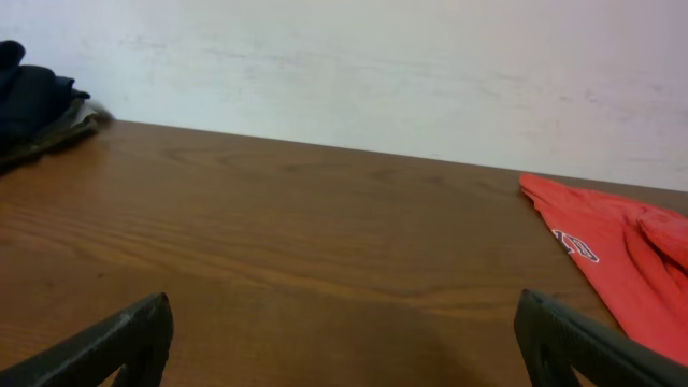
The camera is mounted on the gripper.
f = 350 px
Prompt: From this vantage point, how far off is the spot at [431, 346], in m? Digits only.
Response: 0.287

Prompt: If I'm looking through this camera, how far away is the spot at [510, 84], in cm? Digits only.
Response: 51.4

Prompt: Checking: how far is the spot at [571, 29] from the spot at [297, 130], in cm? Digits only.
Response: 42.6

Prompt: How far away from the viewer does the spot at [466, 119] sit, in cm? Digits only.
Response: 54.8

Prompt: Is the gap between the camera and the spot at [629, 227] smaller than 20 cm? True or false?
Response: false

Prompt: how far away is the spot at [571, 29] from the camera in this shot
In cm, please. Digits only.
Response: 47.1

